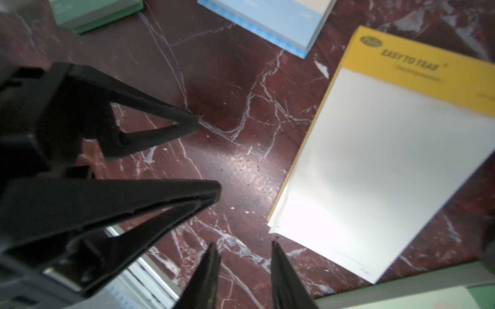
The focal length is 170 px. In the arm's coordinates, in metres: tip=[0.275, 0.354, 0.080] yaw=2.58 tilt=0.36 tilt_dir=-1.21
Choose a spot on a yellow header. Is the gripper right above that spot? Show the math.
Yellow header: at (440, 70)
Going straight down, the gripper lands at: (266, 192)
Offset right in the image: about 0.094 m
Offset up in the image: about 0.089 m
Image right, in the arm's axes = (cos(yaw), sin(yaw)) = (cos(2.58), sin(2.58)) = (-0.846, 0.533)
Image up, in the arm's axes = (-sin(yaw), cos(yaw)) = (-0.533, -0.846)
Move = offset right * image right + offset up * image up = 0.094 * (-0.846, 0.533) + 0.089 * (-0.533, -0.846) = (-0.127, -0.025) m
Goal = tip + move = (0.275, 0.354) + (-0.127, -0.025) = (0.148, 0.329) m
Length of the move = sqrt((-0.127)^2 + (-0.025)^2) = 0.129 m
Lined up (within 0.02 m)? 0.129 >= 0.02, so no
